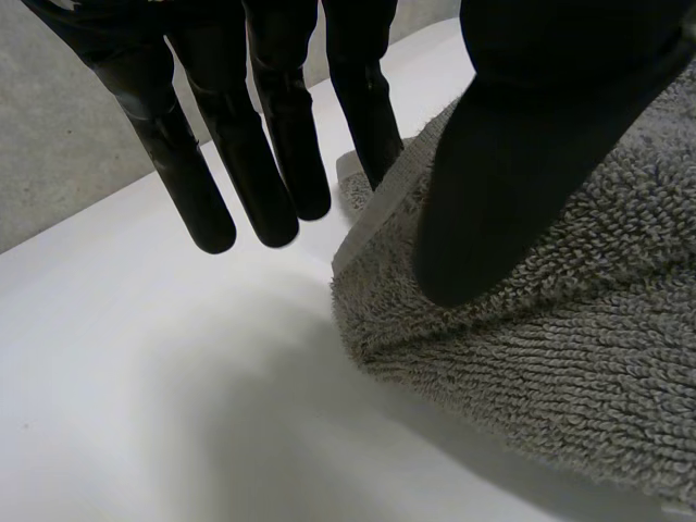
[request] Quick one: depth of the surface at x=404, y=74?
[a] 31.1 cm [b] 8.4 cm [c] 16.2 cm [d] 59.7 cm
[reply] d
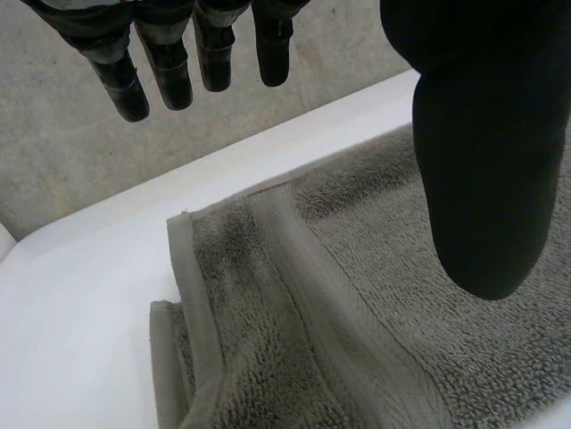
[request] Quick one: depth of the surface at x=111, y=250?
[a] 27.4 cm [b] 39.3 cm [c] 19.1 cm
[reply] b
